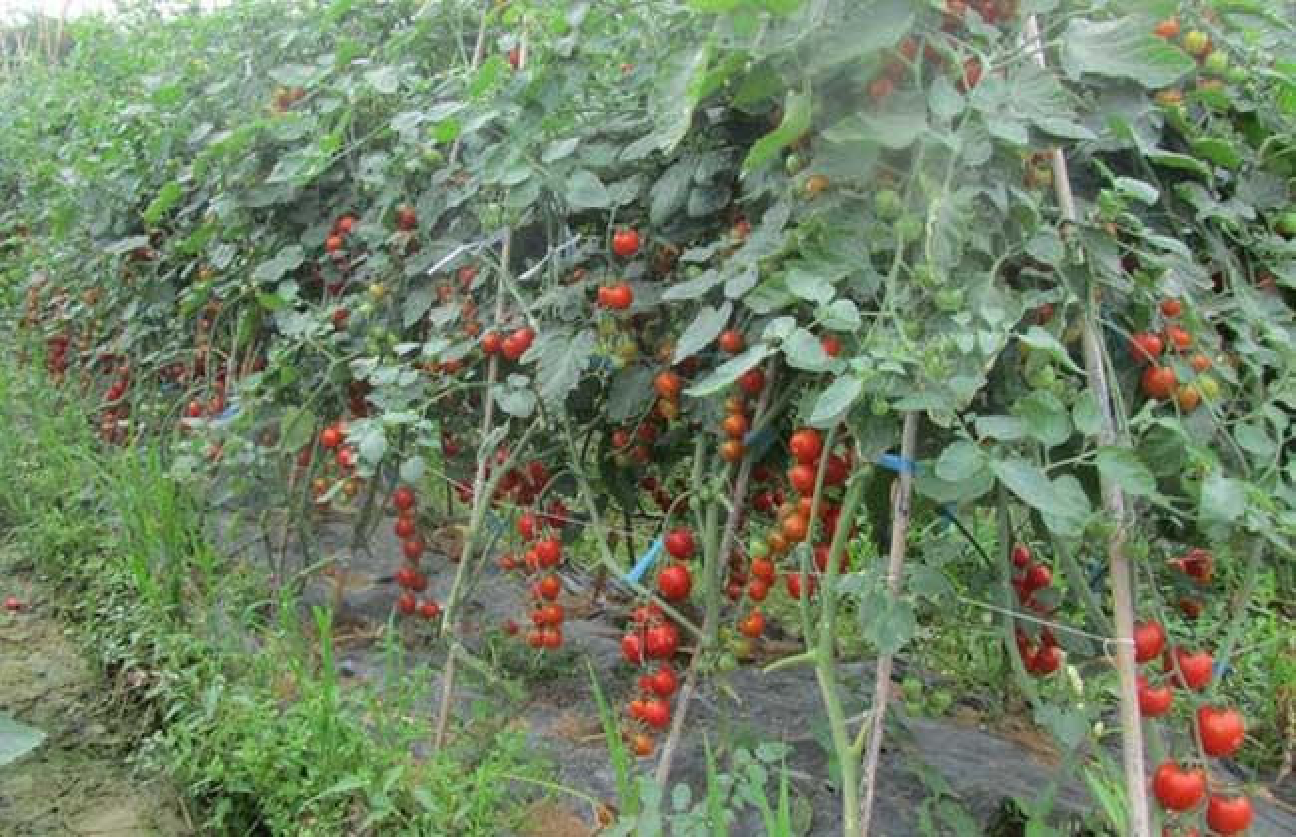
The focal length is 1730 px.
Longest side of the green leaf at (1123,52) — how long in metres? 0.11
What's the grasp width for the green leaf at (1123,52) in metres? 0.05
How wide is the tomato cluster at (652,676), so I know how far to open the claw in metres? 0.05
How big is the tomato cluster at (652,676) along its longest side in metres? 0.15
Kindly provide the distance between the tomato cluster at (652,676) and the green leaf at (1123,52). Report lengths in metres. 0.73
